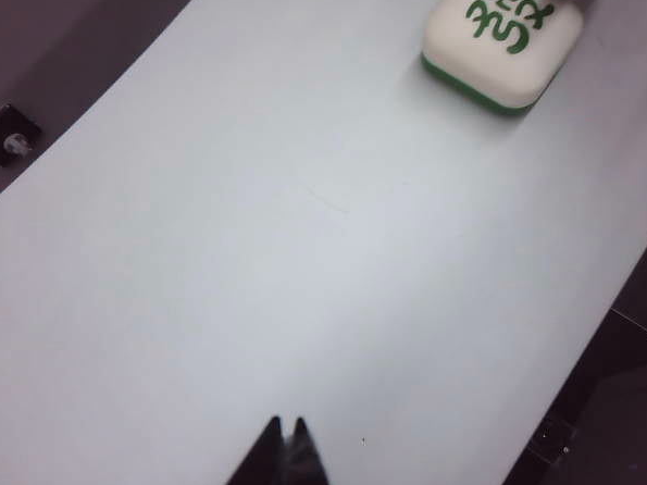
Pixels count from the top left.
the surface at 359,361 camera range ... 365 mm
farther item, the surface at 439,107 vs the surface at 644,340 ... The surface at 644,340
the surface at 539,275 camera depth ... 372 mm
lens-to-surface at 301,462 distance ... 84 mm
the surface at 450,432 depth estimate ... 347 mm
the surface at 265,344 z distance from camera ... 374 mm
